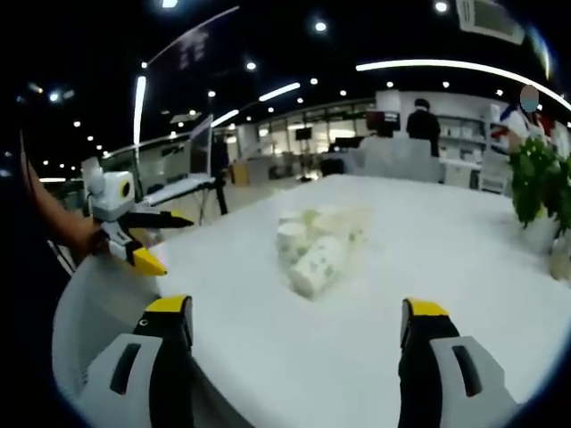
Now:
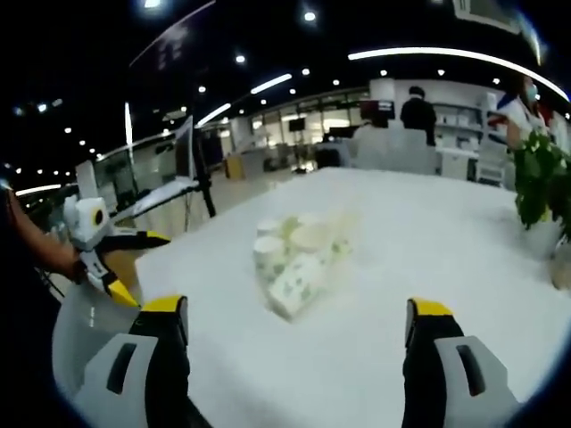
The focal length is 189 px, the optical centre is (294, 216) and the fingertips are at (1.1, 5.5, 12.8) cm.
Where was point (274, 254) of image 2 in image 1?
[298, 237]
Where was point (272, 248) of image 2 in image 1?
[296, 232]
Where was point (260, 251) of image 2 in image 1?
[286, 233]
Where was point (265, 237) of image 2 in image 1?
[288, 223]
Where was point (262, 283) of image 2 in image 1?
[285, 264]
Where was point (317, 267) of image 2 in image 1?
[338, 249]
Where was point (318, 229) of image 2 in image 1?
[336, 218]
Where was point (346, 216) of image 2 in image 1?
[360, 209]
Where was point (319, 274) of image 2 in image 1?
[340, 256]
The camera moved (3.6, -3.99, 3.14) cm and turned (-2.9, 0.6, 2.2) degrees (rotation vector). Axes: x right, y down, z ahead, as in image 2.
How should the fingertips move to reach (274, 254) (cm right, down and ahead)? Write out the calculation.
Match in image 1: (298, 237)
Lens distortion: small
With the camera's turn undone = (298, 237) rotated by (2.9, -0.6, -2.2) degrees = (297, 227)
Parallax in y = 227 - 254 = -27 px
Pixels from centre = 227 - 216 = 11 px
Depth = (focal length * move down - pixels from centre * move ahead) / parallax = (189 * (-3.99) - 11 * 3.14) / (-27) = (-754.11 - 34.54) / (-27) = -788.65 / (-27) = 29.2 cm
Right of the camera ~ -3.2 cm
Down from the camera ~ 6.0 cm
From the fingertips = (right, down, depth) - fingertips = (-3.2, 6.0, 29.2) - (1.1, 5.5, 12.8) = (-4.3, 0.5, 16.4) cm
Would closing now pinch that exact spot? no
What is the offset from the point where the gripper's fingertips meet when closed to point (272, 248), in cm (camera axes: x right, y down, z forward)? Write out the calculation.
Match in image 1: (296, 232)
Lens distortion: small
With the camera's turn undone = (296, 232) rotated by (2.9, -0.6, -2.2) degrees = (294, 222)
Parallax in y = 222 - 248 = -26 px
Pixels from centre = 222 - 216 = 6 px
Depth = (focal length * move down - pixels from centre * move ahead) / parallax = (189 * (-3.99) - 6 * 3.14) / (-26) = (-754.11 - 18.84) / (-26) = -772.95 / (-26) = 29.7 cm
Right of the camera ~ -3.6 cm
Down from the camera ~ 5.1 cm
From the fingertips = (right, down, depth) - fingertips = (-3.6, 5.1, 29.7) - (1.1, 5.5, 12.8) = (-4.7, -0.4, 16.9) cm
Would closing now pinch that exact spot? no
